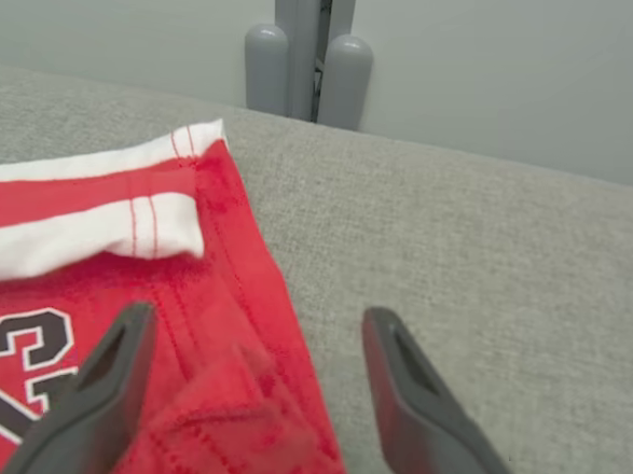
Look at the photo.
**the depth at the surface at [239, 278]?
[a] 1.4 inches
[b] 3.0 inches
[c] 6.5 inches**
c

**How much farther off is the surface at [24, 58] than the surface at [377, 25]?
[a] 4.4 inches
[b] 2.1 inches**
a

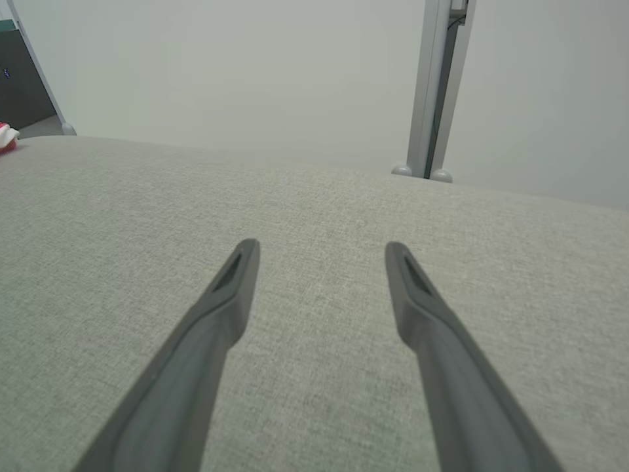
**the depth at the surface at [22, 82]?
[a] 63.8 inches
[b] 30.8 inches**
a

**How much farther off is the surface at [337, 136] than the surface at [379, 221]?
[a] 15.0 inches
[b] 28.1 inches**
a

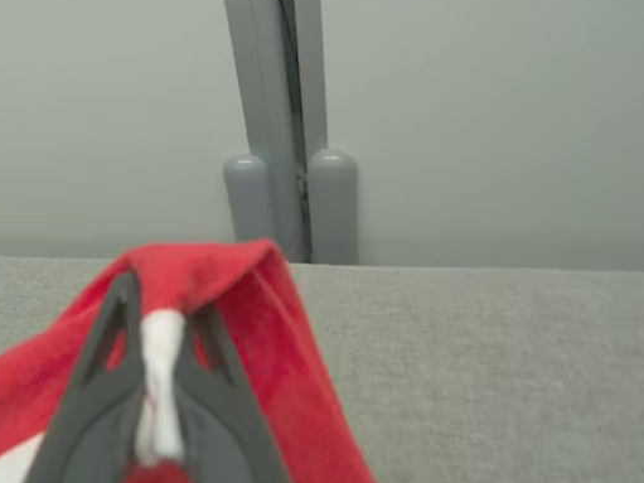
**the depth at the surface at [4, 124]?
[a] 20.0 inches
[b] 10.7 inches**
a

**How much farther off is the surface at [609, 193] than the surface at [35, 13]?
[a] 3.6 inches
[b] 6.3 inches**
a

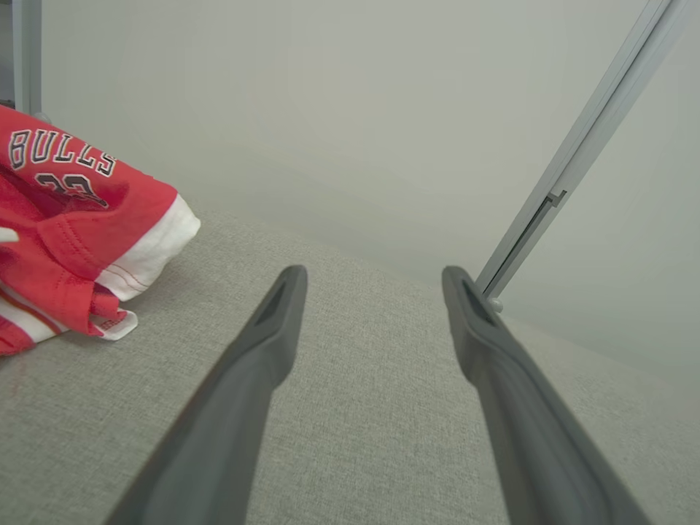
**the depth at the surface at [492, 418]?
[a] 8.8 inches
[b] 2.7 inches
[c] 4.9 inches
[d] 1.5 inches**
b

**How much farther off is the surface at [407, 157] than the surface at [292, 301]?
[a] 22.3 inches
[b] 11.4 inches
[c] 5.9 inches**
a

